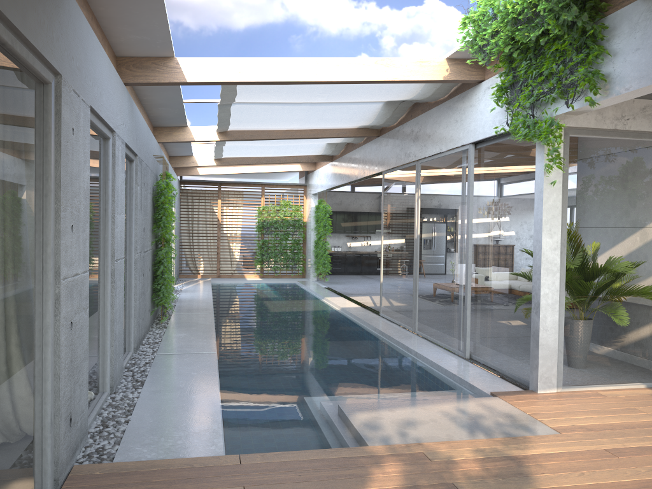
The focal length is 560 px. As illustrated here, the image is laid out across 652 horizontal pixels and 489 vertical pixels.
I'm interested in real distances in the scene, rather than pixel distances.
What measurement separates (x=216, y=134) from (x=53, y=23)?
7175 millimetres

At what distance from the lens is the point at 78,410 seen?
390cm

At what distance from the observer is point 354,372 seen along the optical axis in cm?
664

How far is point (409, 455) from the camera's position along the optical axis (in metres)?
3.99

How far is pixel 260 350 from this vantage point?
25.5 ft

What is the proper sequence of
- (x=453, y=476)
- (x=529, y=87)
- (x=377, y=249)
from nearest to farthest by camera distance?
(x=453, y=476), (x=529, y=87), (x=377, y=249)

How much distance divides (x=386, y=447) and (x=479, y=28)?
4.21 meters

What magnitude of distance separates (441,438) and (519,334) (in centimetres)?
221

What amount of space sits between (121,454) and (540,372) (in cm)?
393

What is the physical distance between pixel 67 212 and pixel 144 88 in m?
4.26

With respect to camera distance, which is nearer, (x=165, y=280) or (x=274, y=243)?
(x=165, y=280)

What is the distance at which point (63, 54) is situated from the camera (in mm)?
3369

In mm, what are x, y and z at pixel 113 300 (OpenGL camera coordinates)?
(-2014, -534, -5355)

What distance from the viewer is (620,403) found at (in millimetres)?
5313

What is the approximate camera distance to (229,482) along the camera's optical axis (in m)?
3.51

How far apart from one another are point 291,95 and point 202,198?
38.6 ft

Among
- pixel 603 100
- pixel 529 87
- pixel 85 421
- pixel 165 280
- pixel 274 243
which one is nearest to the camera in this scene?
pixel 85 421

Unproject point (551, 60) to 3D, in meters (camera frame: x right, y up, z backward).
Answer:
(2.07, 1.69, -5.19)

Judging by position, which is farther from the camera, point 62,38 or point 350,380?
point 350,380

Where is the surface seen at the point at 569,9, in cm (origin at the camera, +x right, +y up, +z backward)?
(198, 191, -459)

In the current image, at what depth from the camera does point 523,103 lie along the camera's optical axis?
18.5 ft

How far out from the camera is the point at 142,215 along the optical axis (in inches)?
301

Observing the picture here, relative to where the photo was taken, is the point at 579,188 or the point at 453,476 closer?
the point at 453,476
